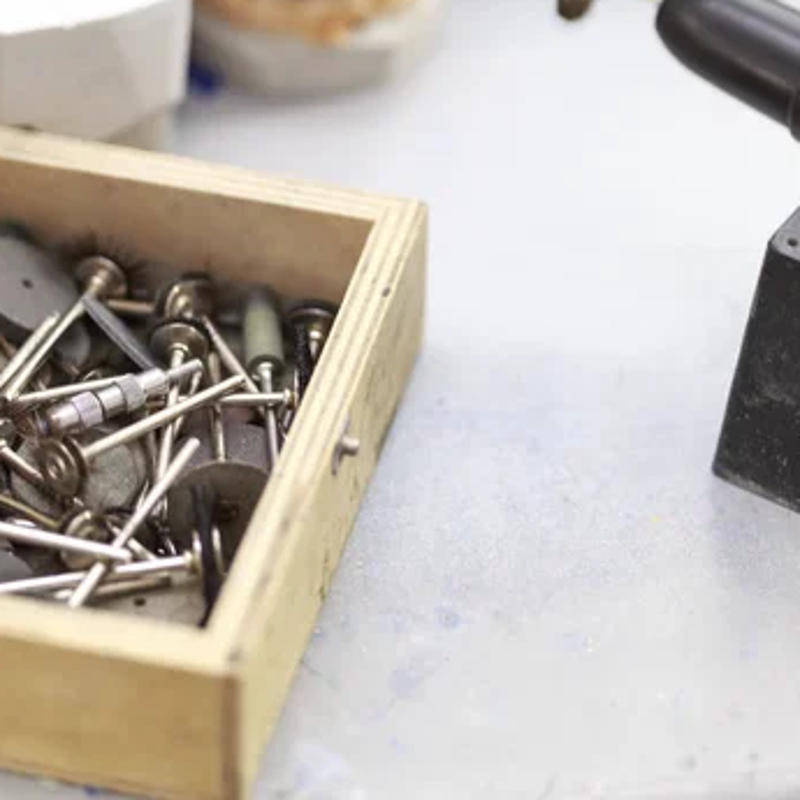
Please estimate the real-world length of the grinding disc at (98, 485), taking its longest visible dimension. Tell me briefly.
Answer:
Estimated 23 mm.
